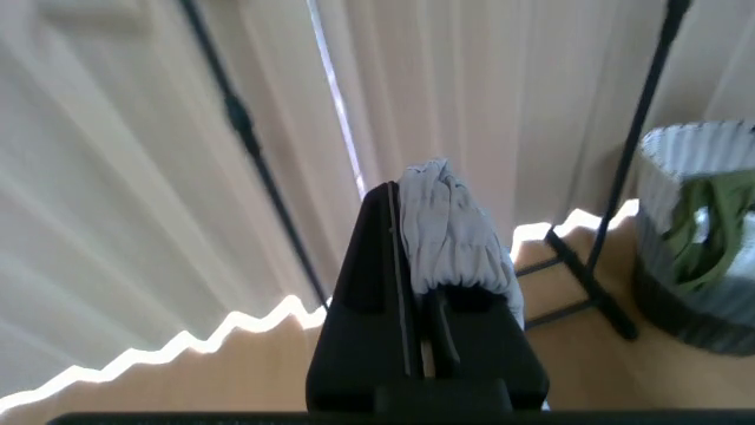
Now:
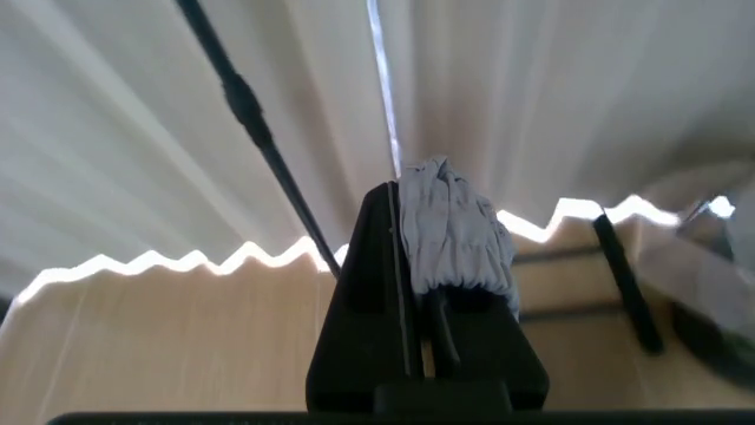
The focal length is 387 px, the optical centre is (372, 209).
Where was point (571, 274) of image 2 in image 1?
[540, 286]
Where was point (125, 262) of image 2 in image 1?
[100, 368]
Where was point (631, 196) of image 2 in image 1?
[573, 210]
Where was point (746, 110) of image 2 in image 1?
[623, 117]
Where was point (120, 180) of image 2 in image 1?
[112, 252]
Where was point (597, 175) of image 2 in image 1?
[535, 192]
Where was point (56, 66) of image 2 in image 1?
[67, 143]
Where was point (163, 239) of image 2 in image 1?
[150, 323]
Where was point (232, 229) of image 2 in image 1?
[217, 299]
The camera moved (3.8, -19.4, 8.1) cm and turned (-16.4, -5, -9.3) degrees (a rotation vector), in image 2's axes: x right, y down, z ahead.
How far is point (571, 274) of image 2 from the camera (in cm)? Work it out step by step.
Match in image 1: (540, 286)
Lens distortion: small
With the camera's turn undone = (540, 286) rotated by (16.4, 5, 9.3) degrees = (571, 205)
Shift in y = 205 - 274 = -69 px
Pixels from centre = 205 - 209 = -4 px
Depth = (focal length × move down - pixels from centre × move ahead) / shift = (387 × (-19.4) - (-4) × 8.1) / (-69) = (-7507.8 - (-32.4)) / (-69) = -7475.4 / (-69) = 108.3 cm
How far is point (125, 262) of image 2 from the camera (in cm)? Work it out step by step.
Match in image 1: (100, 368)
Lens distortion: small
With the camera's turn undone = (100, 368) rotated by (16.4, 5, 9.3) degrees = (149, 207)
Shift in y = 207 - 262 = -55 px
Pixels from centre = 207 - 209 = -2 px
Depth = (focal length × move down - pixels from centre × move ahead) / shift = (387 × (-19.4) - (-2) × 8.1) / (-55) = (-7507.8 - (-16.2)) / (-55) = -7491.6 / (-55) = 136.2 cm
